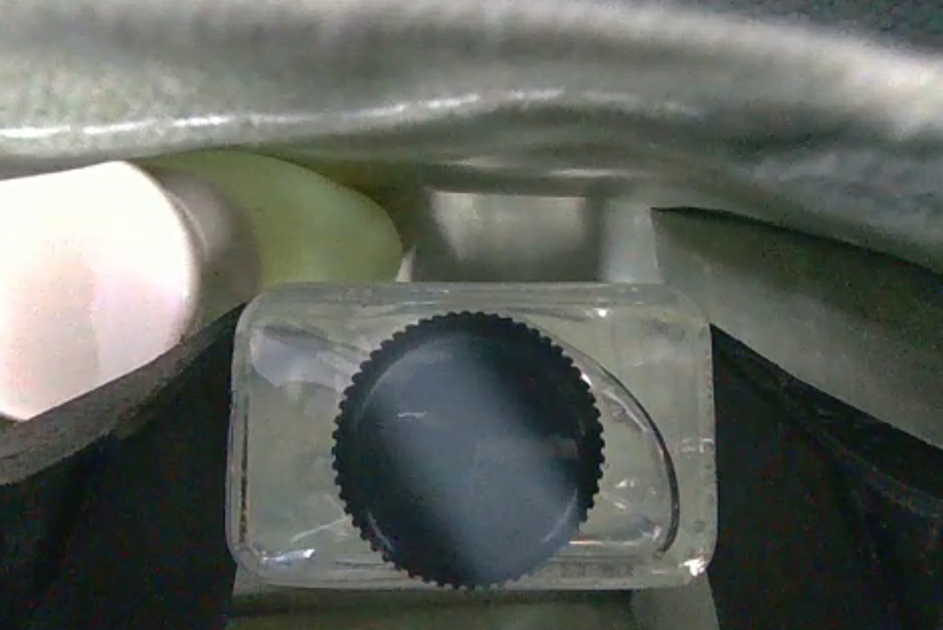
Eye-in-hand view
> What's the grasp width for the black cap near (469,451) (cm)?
3.4 cm
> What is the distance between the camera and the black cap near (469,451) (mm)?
99 mm
